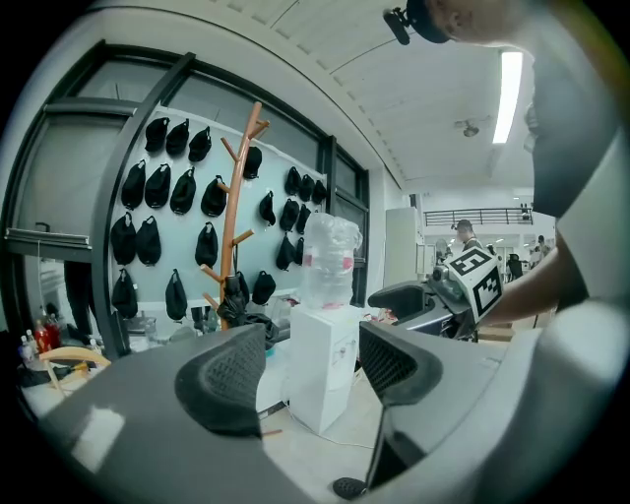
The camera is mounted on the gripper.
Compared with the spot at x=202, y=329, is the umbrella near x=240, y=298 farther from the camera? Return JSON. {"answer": false}
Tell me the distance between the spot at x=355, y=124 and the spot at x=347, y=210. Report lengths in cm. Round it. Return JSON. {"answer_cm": 109}
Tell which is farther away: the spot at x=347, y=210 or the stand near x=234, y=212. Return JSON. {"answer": "spot at x=347, y=210"}
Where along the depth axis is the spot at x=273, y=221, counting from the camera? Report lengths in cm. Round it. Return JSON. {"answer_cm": 108}
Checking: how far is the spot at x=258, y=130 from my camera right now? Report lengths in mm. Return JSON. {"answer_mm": 428}
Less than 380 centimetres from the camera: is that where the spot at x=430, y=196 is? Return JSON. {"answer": false}
